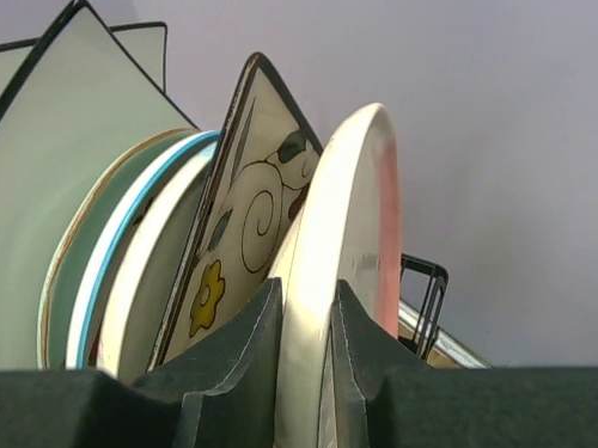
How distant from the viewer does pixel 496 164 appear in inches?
16.38

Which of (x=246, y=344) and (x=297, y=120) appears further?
(x=297, y=120)

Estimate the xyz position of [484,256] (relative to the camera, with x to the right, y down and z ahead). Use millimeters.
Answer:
(204, 35, 503)

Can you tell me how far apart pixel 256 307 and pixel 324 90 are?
16.97 inches

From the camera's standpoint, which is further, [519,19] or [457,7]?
[457,7]

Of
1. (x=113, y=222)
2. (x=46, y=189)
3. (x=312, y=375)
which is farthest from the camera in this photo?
(x=46, y=189)

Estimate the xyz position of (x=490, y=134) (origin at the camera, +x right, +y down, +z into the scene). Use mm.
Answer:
(167, -78, 401)

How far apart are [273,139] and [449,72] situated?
22.9 centimetres

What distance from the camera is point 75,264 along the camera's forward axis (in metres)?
0.217

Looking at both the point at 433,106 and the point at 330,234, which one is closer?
the point at 330,234

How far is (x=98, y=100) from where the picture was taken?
0.817ft

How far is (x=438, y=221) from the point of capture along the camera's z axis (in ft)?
1.707

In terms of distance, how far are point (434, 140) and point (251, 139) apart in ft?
0.932

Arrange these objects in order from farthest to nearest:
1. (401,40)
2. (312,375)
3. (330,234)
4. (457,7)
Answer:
(401,40) → (457,7) → (330,234) → (312,375)

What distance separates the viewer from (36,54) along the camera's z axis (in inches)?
8.10

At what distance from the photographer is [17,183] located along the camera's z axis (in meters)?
0.220

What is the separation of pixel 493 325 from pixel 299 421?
521mm

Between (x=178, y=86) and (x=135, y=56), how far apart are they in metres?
0.439

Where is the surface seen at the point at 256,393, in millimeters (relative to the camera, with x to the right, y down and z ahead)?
(-8, 33, 92)

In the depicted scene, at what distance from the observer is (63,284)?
0.218 metres

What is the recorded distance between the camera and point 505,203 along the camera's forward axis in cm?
43.8

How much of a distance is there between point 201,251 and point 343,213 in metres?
0.066

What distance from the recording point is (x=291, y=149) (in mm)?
252
